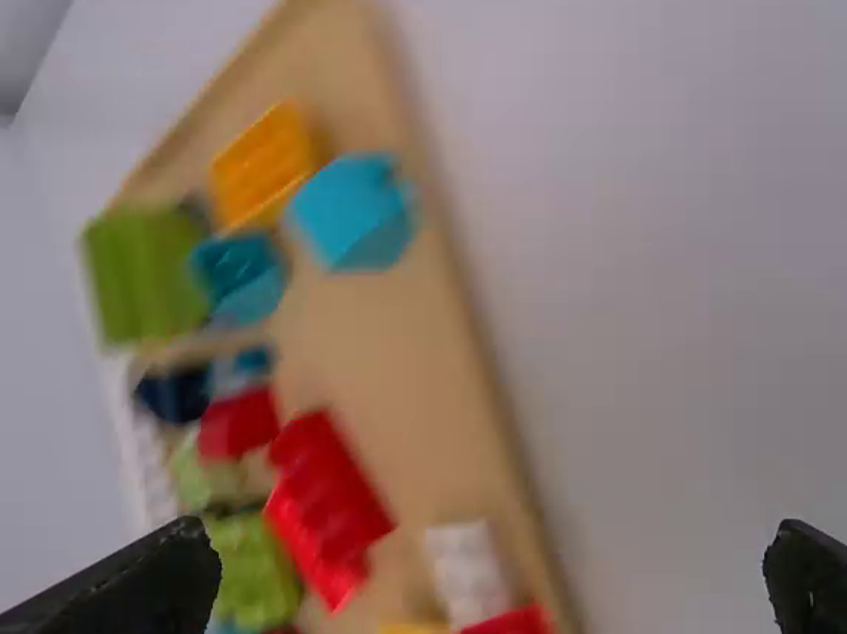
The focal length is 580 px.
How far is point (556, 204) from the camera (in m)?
0.180
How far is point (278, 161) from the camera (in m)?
0.220
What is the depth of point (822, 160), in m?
0.135
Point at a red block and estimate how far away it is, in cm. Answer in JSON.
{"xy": [327, 492], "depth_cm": 24.5}
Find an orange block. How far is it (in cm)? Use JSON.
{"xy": [263, 163], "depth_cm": 22.5}
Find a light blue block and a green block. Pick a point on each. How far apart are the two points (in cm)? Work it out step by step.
Light blue block: at (356, 213), depth: about 19.7 cm
Green block: at (145, 272), depth: about 25.4 cm
Offset across the image: about 10.8 cm
Depth offset = 25.4 - 19.7 = 5.7 cm
Distance = sqrt(offset across the image^2 + depth offset^2) = sqrt(10.8^2 + 5.7^2) = 12.2 cm
